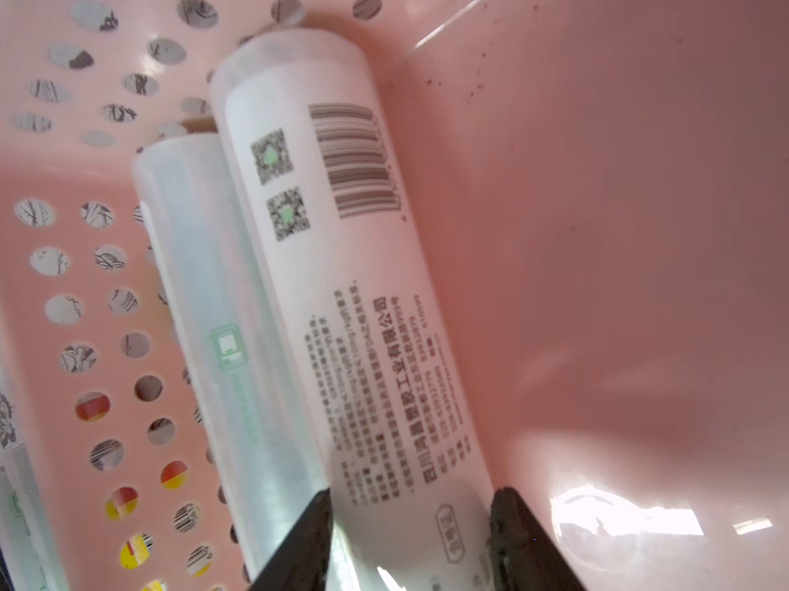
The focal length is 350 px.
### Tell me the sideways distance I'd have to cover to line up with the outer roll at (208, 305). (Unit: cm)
6.6 centimetres to the left

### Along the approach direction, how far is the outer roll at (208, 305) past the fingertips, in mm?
37 millimetres

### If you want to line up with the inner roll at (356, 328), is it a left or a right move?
left

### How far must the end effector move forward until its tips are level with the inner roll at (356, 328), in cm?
1.2 centimetres

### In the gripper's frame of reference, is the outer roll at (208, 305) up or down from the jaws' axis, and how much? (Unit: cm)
3.9 centimetres up

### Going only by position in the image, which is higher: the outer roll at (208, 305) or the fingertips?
the outer roll at (208, 305)

